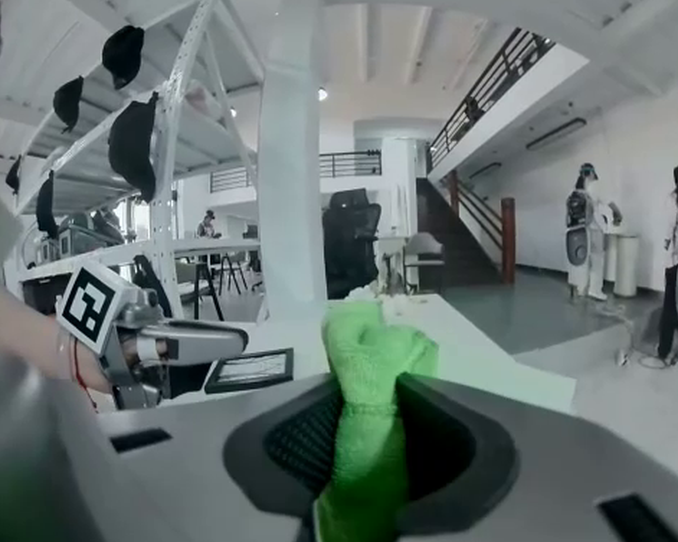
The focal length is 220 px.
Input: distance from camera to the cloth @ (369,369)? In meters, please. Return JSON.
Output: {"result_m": 0.089}
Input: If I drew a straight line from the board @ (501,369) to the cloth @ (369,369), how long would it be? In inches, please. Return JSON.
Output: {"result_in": 10.3}
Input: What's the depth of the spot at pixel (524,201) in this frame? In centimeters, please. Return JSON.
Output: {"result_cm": 306.1}
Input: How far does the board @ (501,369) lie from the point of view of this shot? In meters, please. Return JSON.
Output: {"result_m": 0.227}
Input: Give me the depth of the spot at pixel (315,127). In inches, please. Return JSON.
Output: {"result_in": 36.9}
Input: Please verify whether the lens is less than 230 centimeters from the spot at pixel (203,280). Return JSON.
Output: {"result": true}
